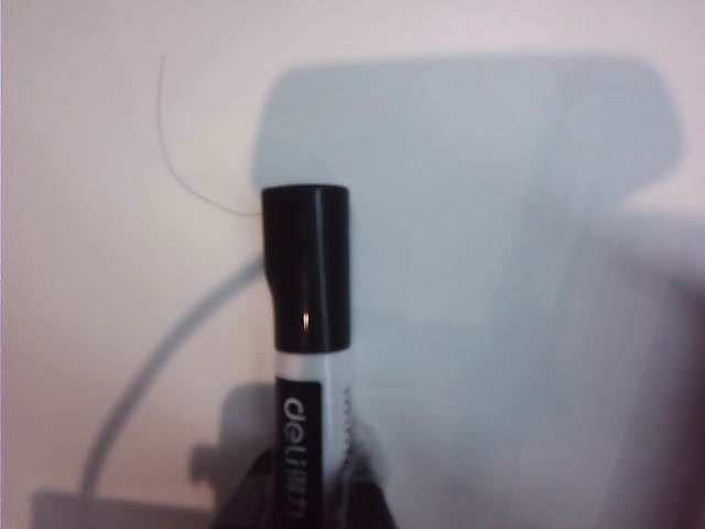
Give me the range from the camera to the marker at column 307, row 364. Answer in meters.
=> 0.092 m.
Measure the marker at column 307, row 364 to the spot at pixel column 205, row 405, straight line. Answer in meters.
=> 0.035 m.
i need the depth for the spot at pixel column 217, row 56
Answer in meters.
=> 0.108 m.
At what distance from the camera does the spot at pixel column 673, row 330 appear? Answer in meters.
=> 0.096 m.
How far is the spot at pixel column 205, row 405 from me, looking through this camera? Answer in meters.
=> 0.112 m.
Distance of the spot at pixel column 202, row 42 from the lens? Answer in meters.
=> 0.108 m.
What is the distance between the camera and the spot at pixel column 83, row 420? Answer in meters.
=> 0.118 m.
